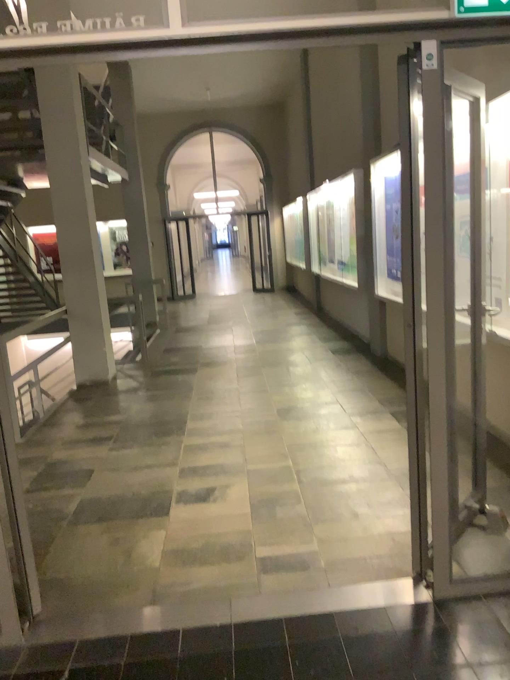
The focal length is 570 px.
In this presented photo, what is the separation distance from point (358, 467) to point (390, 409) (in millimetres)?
1181

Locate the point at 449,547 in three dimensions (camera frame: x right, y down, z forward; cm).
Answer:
(78, 86, 228)

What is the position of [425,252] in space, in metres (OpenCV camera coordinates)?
(0.64, -0.30, 2.12)

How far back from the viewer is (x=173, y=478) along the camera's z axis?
3615 millimetres

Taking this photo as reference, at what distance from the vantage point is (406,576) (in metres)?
2.45

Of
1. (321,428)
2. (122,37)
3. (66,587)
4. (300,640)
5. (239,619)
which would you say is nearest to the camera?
(122,37)

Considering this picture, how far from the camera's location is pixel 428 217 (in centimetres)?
207

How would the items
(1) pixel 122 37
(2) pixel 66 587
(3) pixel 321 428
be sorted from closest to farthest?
1. (1) pixel 122 37
2. (2) pixel 66 587
3. (3) pixel 321 428

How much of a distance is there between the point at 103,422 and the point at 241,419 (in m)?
1.16

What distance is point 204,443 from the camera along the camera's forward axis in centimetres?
414

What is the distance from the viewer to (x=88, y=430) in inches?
180

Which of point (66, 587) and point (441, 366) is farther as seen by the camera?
point (66, 587)

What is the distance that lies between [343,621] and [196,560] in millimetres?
781

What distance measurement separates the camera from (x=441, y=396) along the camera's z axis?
2.22 meters

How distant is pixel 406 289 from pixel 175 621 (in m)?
1.60

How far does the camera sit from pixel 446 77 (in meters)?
2.57

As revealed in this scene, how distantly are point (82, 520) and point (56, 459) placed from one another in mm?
1032

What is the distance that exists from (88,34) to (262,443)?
2.89m

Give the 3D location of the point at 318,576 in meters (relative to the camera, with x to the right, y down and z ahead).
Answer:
(0.28, 1.06, 2.47)

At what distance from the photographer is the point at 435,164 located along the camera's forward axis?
2.01m

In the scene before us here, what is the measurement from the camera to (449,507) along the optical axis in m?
2.25

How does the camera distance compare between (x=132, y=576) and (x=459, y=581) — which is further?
(x=132, y=576)

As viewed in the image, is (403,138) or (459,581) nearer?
(403,138)
